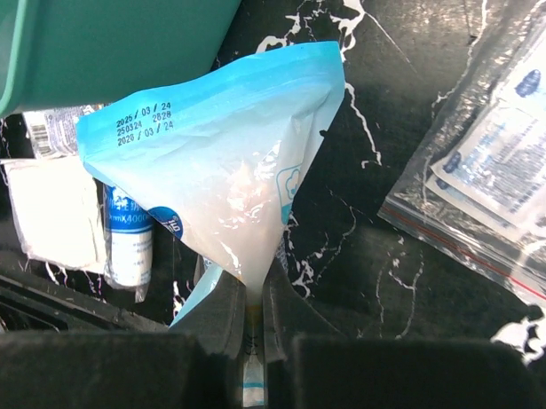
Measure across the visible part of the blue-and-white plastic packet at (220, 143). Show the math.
Actual span ~ 6.6 cm
Edges: (118, 102), (303, 177)
Span in the image = sqrt((303 - 118)**2 + (177 - 102)**2) = 200 px
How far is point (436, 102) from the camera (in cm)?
18.3
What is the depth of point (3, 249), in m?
0.374
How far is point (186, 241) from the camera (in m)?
0.115
